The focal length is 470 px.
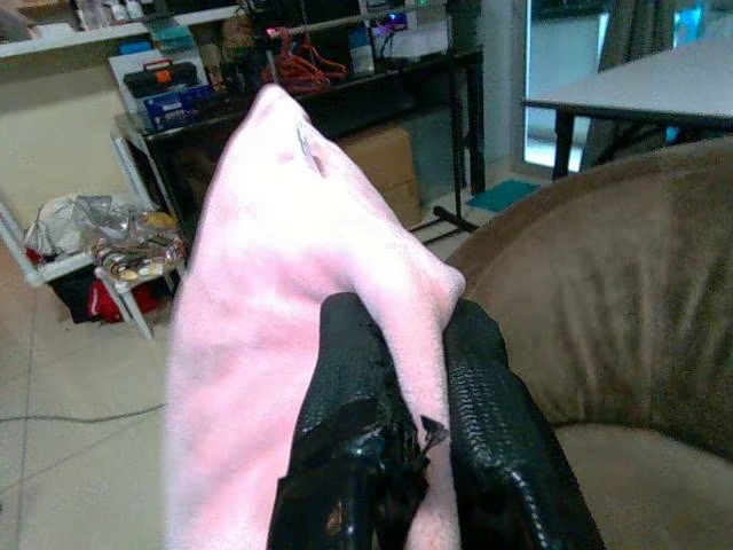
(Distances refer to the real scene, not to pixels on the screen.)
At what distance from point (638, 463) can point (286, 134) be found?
0.66m

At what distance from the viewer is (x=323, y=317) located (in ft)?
0.29

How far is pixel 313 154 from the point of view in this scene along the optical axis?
0.15m

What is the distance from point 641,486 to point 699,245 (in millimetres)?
303

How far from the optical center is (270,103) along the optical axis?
16.4cm

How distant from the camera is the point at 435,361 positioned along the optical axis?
6.4cm

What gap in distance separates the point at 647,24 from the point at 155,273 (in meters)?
1.82

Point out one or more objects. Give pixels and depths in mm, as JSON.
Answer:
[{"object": "pink pillow", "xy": [275, 298], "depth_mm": 117}]

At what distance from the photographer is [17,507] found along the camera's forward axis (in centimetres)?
119.5

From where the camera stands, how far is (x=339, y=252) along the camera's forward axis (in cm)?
9.4

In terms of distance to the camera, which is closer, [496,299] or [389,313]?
[389,313]

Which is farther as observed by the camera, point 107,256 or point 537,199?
point 107,256

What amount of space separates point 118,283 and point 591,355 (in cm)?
148.7

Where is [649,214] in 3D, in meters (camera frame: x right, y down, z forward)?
(0.356, -0.072, 0.593)

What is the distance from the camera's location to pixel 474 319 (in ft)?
0.26

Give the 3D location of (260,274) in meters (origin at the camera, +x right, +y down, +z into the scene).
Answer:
(-0.031, 0.001, 0.135)

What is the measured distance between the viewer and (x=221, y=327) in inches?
5.55

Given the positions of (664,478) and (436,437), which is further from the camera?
(664,478)
